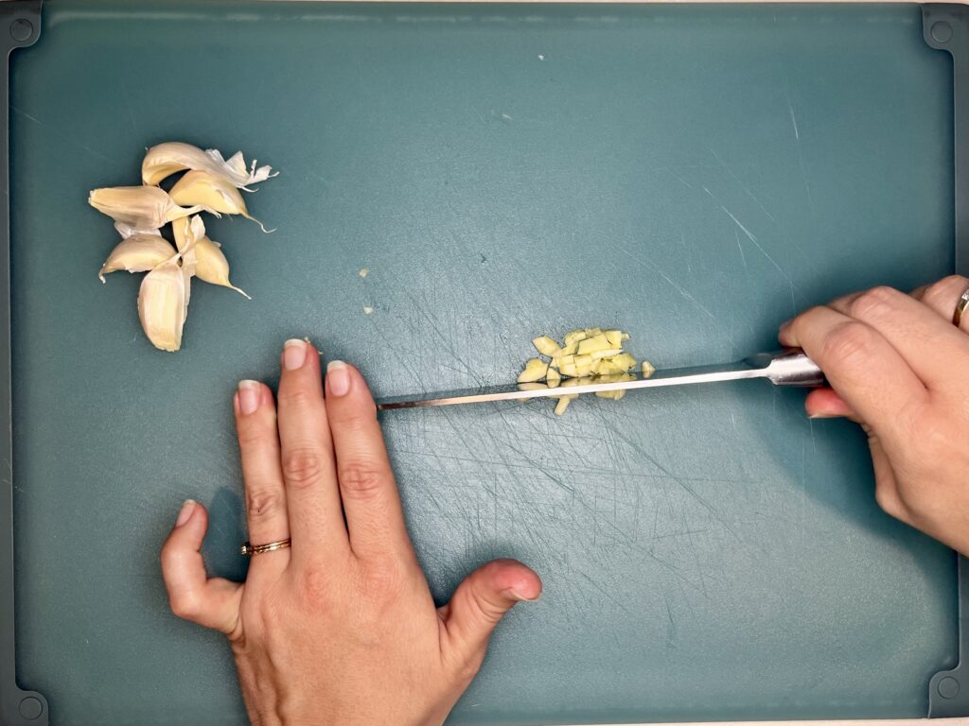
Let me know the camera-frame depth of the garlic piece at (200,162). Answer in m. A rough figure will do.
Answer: around 0.49 m
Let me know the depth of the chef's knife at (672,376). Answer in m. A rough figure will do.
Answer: around 0.50 m
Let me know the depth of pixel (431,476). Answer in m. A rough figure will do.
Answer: around 0.51 m
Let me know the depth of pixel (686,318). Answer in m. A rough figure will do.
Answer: around 0.51 m
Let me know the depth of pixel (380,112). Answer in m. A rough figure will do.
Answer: around 0.51 m
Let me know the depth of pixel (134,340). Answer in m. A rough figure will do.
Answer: around 0.50 m
